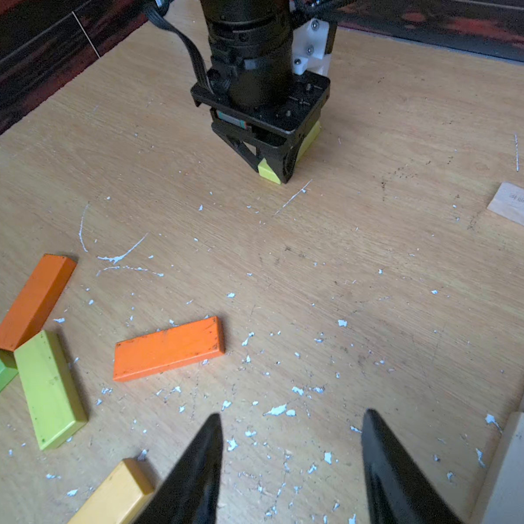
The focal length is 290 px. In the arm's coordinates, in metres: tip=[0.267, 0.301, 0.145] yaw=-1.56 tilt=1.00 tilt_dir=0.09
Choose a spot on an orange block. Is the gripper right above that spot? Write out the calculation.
Orange block: at (22, 322)
Spot straight below the gripper: (308, 437)
Error right in the picture ~ -0.256 m
Error up in the picture ~ 0.083 m
Picture right, in the arm's axes = (cos(yaw), sin(yaw)) = (cos(-1.56), sin(-1.56)) = (0.011, -1.000)
Picture up, in the arm's axes = (-sin(yaw), cos(yaw)) = (1.000, 0.011)
Move = error right * picture right + error up * picture up = -0.256 * (0.011, -1.000) + 0.083 * (1.000, 0.011) = (0.080, 0.257) m
Target = tip + move = (0.267, 0.301) + (0.080, 0.257) = (0.347, 0.558) m
Distance to move = sqrt(0.080**2 + 0.257**2) = 0.269 m
Lined up (within 0.02 m)? 0.269 >= 0.02, so no
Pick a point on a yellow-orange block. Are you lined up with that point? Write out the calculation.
Yellow-orange block: at (118, 501)
Spot straight below the gripper: (308, 437)
Error right in the picture ~ -0.127 m
Error up in the picture ~ -0.036 m
Picture right, in the arm's axes = (cos(yaw), sin(yaw)) = (cos(-1.56), sin(-1.56)) = (0.011, -1.000)
Picture up, in the arm's axes = (-sin(yaw), cos(yaw)) = (1.000, 0.011)
Move = error right * picture right + error up * picture up = -0.127 * (0.011, -1.000) + (-0.036) * (1.000, 0.011) = (-0.037, 0.127) m
Target = tip + move = (0.267, 0.301) + (-0.037, 0.127) = (0.230, 0.428) m
Distance to move = sqrt((-0.037)**2 + 0.127**2) = 0.132 m
Lined up (within 0.02 m)? 0.132 >= 0.02, so no
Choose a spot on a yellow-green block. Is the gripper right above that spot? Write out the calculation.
Yellow-green block: at (57, 413)
Spot straight below the gripper: (308, 437)
Error right in the picture ~ -0.193 m
Error up in the picture ~ 0.013 m
Picture right, in the arm's axes = (cos(yaw), sin(yaw)) = (cos(-1.56), sin(-1.56)) = (0.011, -1.000)
Picture up, in the arm's axes = (-sin(yaw), cos(yaw)) = (1.000, 0.011)
Move = error right * picture right + error up * picture up = -0.193 * (0.011, -1.000) + 0.013 * (1.000, 0.011) = (0.011, 0.193) m
Target = tip + move = (0.267, 0.301) + (0.011, 0.193) = (0.278, 0.494) m
Distance to move = sqrt(0.011**2 + 0.193**2) = 0.193 m
Lined up (within 0.02 m)? 0.193 >= 0.02, so no
